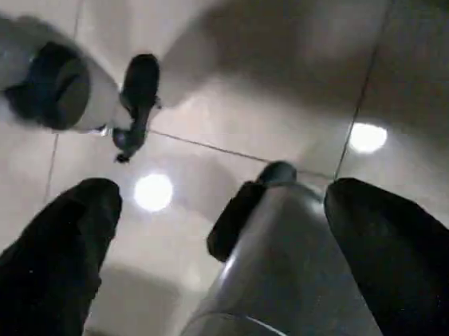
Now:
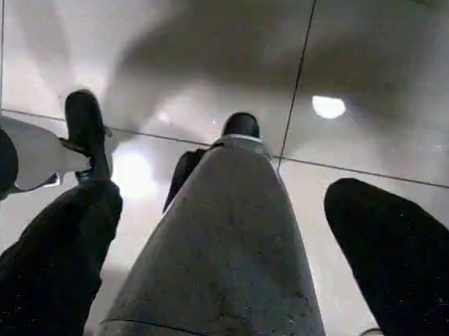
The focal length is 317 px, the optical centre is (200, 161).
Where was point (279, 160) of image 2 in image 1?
hidden
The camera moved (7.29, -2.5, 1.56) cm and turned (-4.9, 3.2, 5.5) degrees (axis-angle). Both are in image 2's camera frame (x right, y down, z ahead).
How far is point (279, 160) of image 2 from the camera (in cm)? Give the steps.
Match in image 1: hidden, so can't triangulate
Depth by eye ≈ 46.9 cm
